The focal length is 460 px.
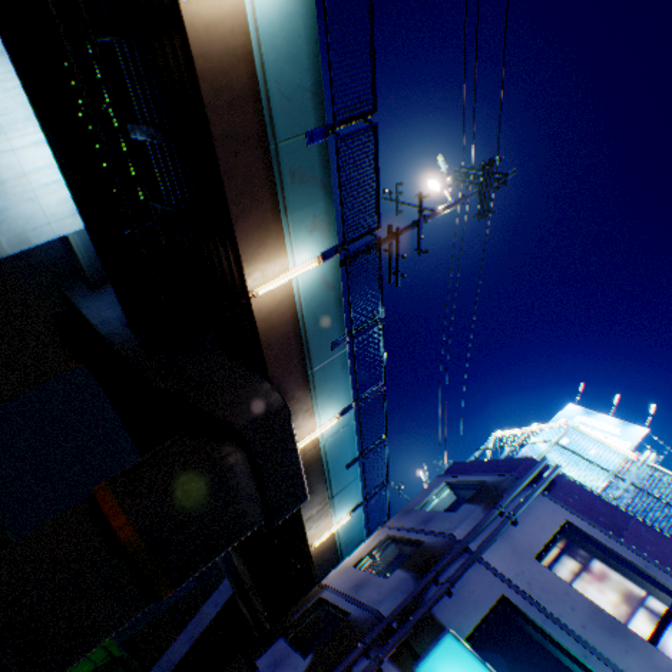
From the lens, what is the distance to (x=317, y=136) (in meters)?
9.25

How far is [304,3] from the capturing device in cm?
807

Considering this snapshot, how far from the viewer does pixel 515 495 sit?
1383cm

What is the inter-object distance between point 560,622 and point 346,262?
9893 millimetres

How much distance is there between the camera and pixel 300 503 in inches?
497

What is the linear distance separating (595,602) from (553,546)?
5.15 feet

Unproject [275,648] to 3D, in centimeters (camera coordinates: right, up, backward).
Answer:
(-172, -871, -1224)

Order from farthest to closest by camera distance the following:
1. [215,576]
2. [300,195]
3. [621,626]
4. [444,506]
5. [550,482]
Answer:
[215,576] → [444,506] → [550,482] → [621,626] → [300,195]

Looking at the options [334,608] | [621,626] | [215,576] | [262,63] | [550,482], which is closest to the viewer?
[262,63]

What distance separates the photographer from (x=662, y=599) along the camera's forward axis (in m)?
11.9

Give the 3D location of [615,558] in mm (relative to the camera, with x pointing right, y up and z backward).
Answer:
(7174, -5802, -12333)

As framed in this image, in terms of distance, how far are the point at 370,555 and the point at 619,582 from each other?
22.1 ft

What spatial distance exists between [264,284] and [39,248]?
37.6ft

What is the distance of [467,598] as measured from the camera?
11.5 meters

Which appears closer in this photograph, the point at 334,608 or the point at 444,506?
the point at 334,608

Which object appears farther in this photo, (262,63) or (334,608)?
(334,608)

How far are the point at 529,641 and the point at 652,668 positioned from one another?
2.39 m

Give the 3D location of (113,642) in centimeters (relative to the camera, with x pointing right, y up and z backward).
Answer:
(-1368, -1882, -2609)

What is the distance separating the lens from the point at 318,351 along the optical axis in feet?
38.9

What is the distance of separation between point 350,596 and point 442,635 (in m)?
2.87

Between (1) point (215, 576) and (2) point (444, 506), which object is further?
(1) point (215, 576)

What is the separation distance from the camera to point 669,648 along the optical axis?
36.2ft

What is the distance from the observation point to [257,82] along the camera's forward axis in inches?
316
